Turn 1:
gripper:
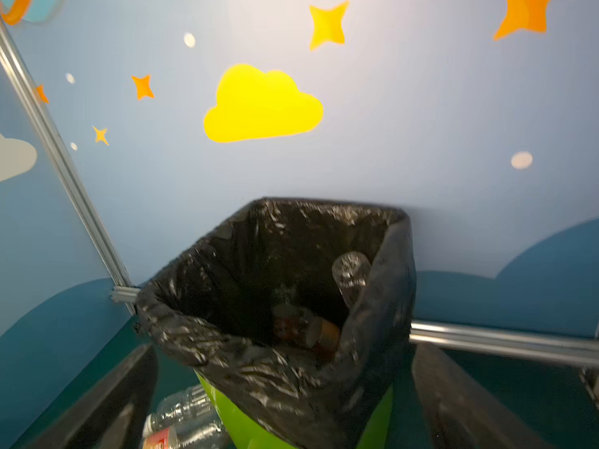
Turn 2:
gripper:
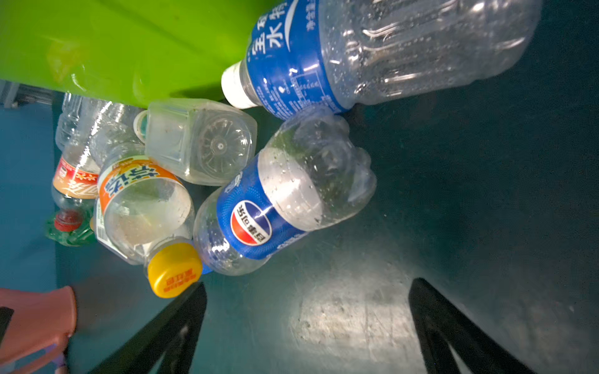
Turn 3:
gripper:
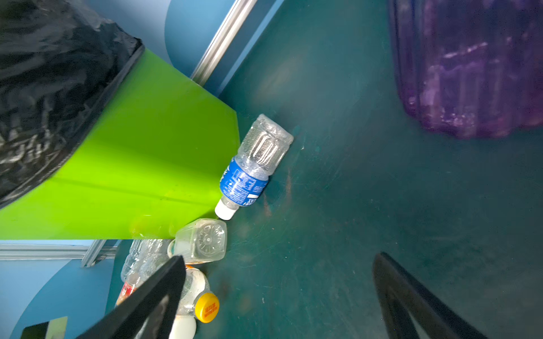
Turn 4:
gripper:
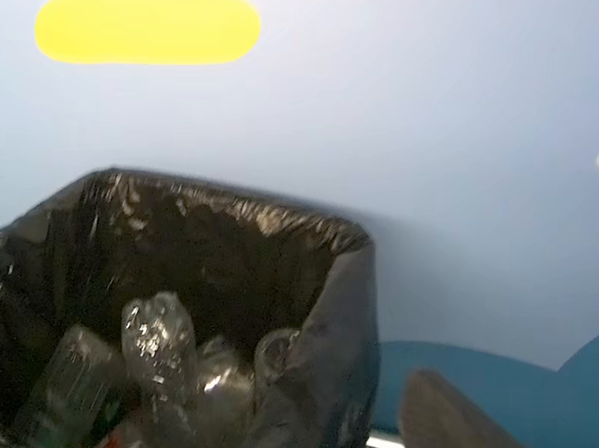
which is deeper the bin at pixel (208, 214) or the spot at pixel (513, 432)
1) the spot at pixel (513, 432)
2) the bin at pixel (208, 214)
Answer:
1
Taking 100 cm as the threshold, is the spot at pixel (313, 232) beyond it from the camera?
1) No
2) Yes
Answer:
1
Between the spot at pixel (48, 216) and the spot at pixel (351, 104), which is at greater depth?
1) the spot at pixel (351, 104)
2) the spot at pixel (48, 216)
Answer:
1
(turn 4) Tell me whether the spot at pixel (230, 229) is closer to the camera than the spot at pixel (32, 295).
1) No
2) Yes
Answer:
1
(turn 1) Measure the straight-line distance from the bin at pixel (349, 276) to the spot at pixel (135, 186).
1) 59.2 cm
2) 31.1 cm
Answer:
1
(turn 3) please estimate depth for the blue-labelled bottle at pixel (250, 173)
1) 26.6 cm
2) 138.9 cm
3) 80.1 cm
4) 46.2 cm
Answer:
1
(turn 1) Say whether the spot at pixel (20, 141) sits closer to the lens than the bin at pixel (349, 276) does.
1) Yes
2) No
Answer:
2
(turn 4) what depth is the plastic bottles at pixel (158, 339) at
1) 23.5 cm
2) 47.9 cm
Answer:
2
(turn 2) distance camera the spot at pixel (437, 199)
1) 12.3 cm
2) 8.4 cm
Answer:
1
